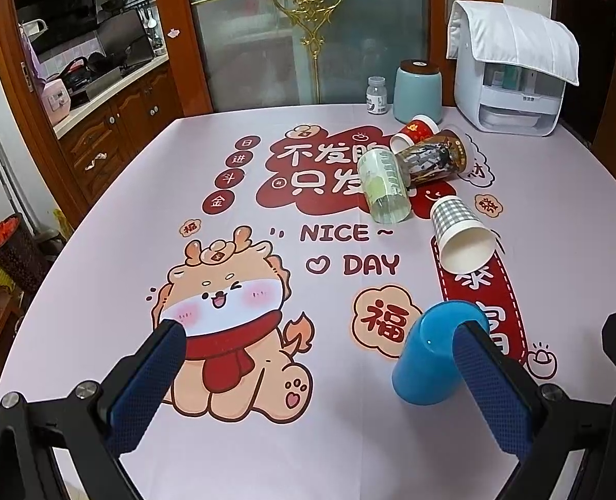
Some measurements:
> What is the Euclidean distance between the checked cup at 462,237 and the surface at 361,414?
22.7 centimeters
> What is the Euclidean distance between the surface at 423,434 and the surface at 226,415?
18.9 centimeters
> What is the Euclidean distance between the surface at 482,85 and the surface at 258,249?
55.3 centimeters
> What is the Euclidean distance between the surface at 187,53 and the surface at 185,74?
6.3 centimeters
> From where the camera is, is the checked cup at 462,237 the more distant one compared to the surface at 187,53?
no
